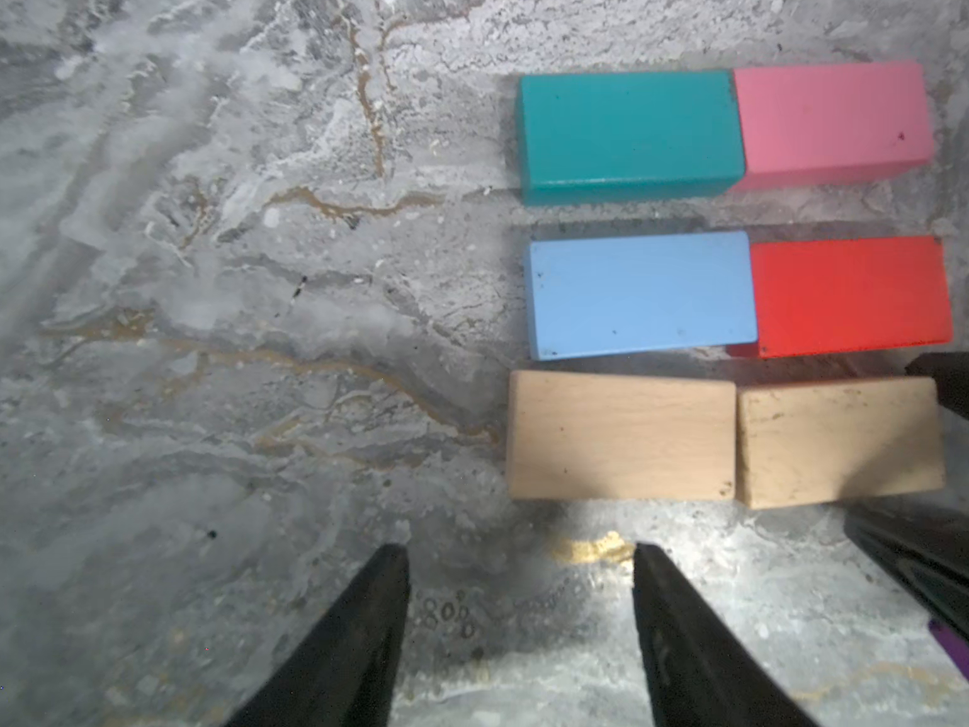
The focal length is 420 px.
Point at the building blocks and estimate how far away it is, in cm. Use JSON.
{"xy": [847, 293], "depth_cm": 11.7}
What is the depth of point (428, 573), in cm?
11.3
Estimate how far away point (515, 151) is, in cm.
12.4
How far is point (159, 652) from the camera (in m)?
0.105
